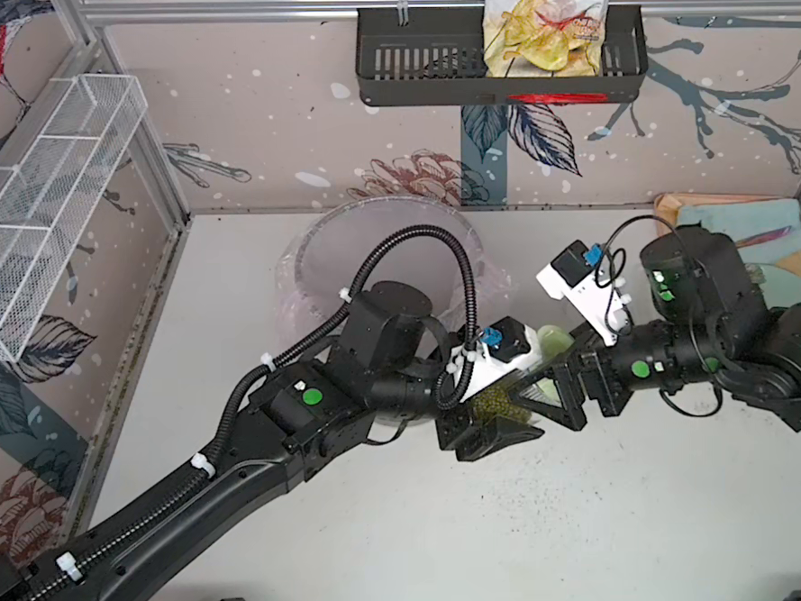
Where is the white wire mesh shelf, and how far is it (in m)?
(86, 128), 0.929 m
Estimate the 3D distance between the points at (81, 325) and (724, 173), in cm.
112.8
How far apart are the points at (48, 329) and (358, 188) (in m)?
0.57
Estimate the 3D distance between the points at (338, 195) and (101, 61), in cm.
44.7
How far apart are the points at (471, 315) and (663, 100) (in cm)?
71.9
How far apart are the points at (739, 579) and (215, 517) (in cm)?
68.3
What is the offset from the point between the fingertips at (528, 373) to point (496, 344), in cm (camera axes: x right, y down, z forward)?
-3.6, -3.8, -7.2
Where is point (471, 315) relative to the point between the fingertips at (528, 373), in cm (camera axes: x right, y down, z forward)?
-5.8, -6.3, -7.2
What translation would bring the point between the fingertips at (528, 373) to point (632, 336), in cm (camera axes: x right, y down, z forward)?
8.2, -4.6, -8.0
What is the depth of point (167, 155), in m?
1.19
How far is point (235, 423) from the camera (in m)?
0.50
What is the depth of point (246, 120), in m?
1.14
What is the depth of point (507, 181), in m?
1.25
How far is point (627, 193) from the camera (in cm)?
126.0
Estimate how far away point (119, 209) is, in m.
1.11
